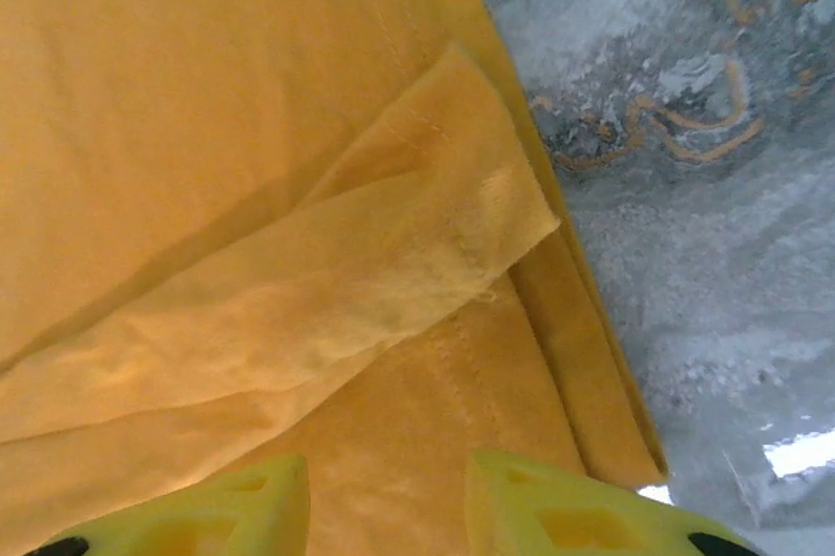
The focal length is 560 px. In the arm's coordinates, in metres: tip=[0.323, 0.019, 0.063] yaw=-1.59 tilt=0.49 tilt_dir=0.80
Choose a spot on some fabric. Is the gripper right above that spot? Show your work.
Fabric: pixel (234, 198)
Spot straight below the gripper: (450, 396)
Error right in the image: about -0.058 m
Error up in the image: about 0.049 m
Image right, in the arm's axes = (cos(yaw), sin(yaw)) = (cos(-1.59), sin(-1.59)) = (-0.019, -1.000)
Image up, in the arm's axes = (-sin(yaw), cos(yaw)) = (1.000, -0.019)
Move = error right * image right + error up * image up = -0.058 * (-0.019, -1.000) + 0.049 * (1.000, -0.019) = (0.050, 0.057) m
Target = tip + move = (0.323, 0.019) + (0.050, 0.057) = (0.373, 0.076) m
Length of the move = sqrt(0.050^2 + 0.057^2) = 0.076 m
Lined up (within 0.02 m)? 0.076 >= 0.02, so no
